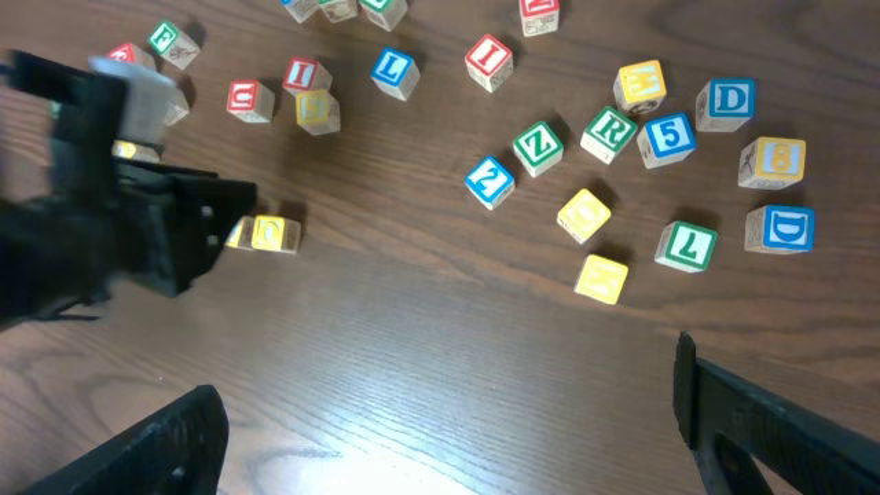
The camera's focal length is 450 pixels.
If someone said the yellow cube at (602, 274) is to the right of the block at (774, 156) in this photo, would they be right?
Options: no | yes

no

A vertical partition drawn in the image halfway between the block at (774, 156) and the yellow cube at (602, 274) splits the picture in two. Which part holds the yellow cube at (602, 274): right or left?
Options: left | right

left

